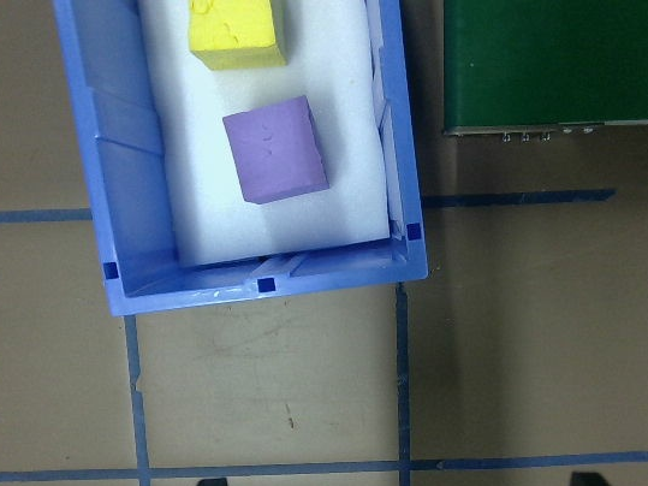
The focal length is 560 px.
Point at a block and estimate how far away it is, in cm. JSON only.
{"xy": [278, 159], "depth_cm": 37.9}
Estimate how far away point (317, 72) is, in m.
0.422
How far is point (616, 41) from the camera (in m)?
0.385
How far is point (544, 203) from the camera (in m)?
0.472
